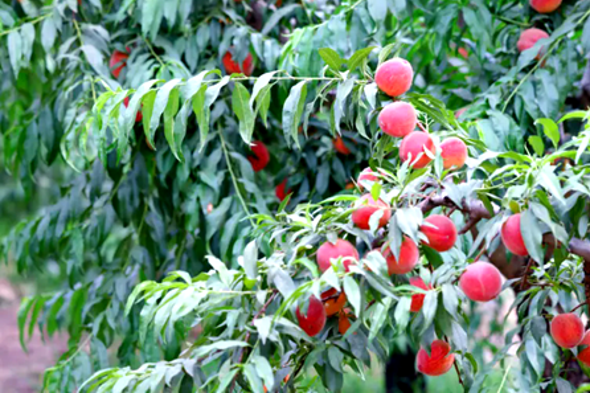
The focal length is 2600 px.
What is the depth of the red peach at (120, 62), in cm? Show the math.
Endpoints: (122, 51), (113, 77)
True span ≈ 5.9 cm
Span in pixels = √((122 − 113)² + (77 − 51)²) = 28 px
Depth = focal length × true span ÷ span in pixels = 2600 × 5.9 ÷ 28 = 547.9 cm
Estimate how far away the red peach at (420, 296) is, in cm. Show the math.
Endpoints: (417, 276), (418, 312)
True span ≈ 6.0 cm
Span in pixels = √((418 − 417)² + (312 − 276)²) = 36 px
Depth = focal length × true span ÷ span in pixels = 2600 × 6.0 ÷ 36 = 433.3 cm
